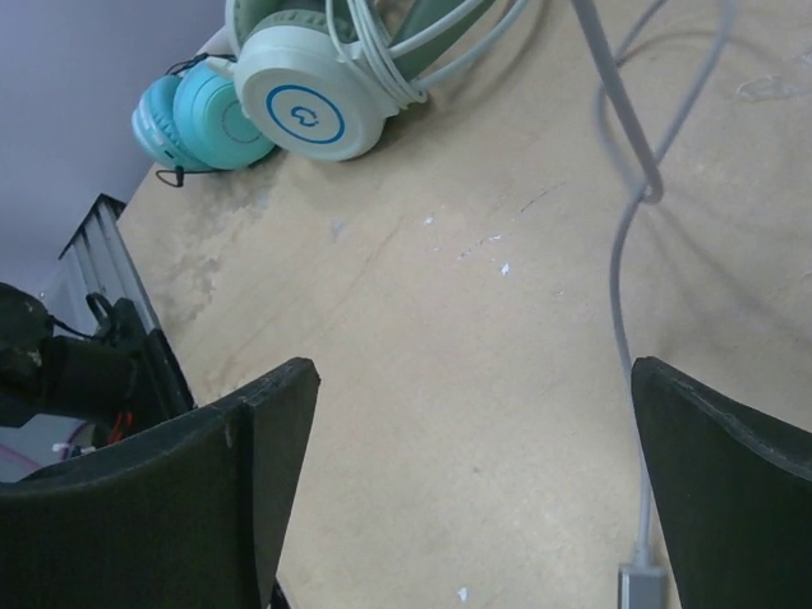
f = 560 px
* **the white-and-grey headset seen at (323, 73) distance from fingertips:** 10.1 inches
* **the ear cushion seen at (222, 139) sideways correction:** Left: 7.8 inches
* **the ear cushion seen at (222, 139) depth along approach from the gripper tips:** 11.5 inches
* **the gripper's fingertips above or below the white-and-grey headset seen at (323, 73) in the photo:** Below
